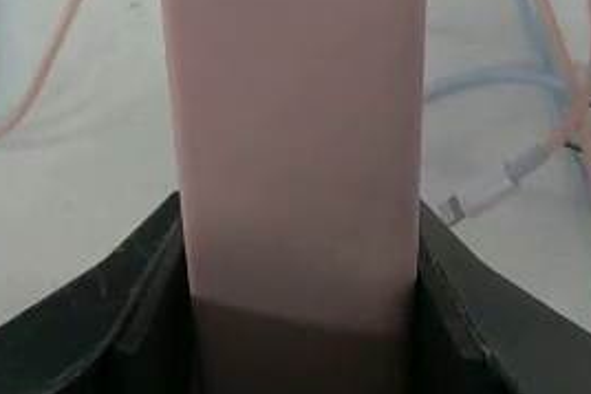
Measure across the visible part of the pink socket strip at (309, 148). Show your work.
Physical size ≈ 2.8 cm
Endpoints: (177, 148), (420, 148)
Size in the image = 420 - 177 = 243 px
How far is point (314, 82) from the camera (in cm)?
9.8
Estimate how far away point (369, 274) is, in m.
0.10
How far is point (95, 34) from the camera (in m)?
0.31
